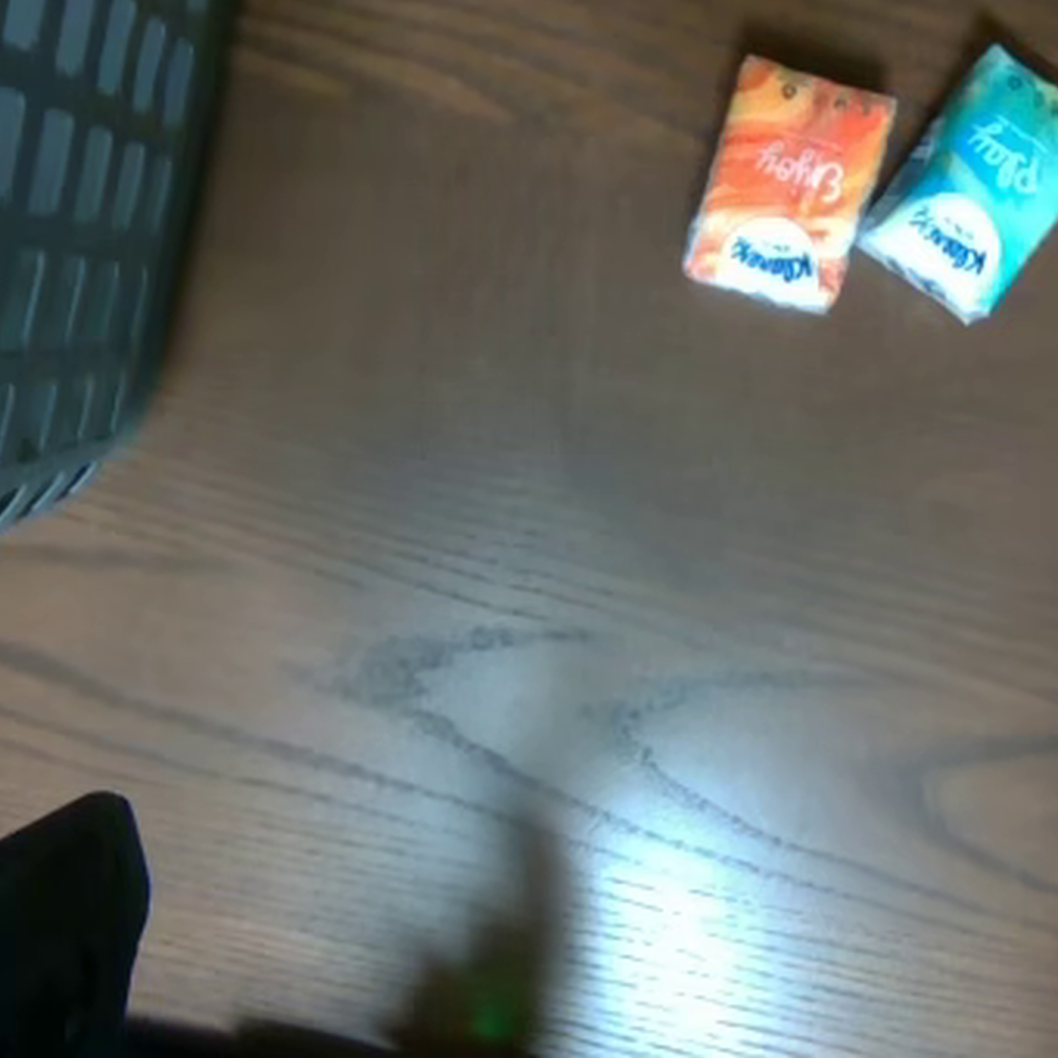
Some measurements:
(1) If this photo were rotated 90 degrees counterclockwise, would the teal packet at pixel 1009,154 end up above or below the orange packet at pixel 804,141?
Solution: Above.
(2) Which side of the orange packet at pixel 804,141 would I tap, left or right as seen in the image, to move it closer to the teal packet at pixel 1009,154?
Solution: Left.
